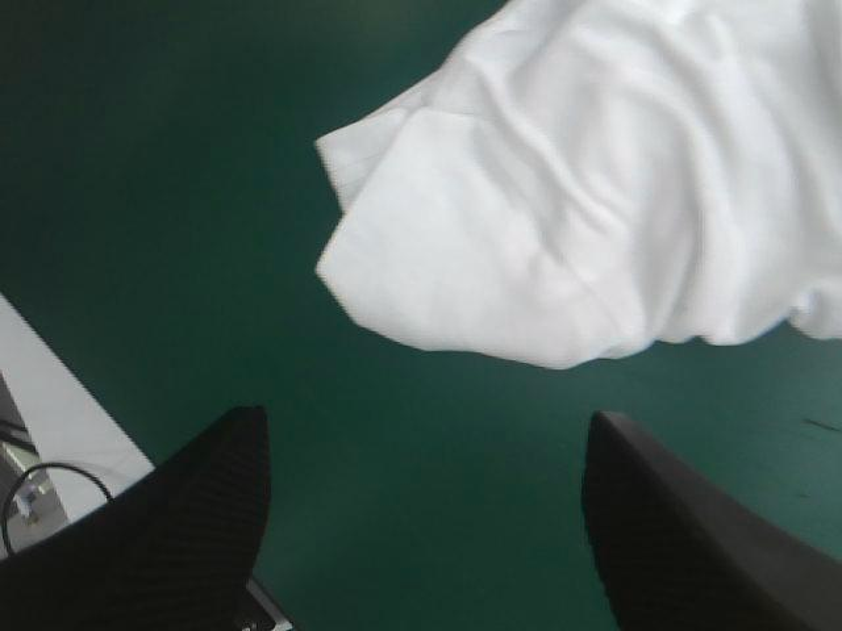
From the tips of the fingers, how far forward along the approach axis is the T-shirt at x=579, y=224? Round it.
It's 4 inches.
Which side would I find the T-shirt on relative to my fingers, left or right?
Pretty sure it's right.
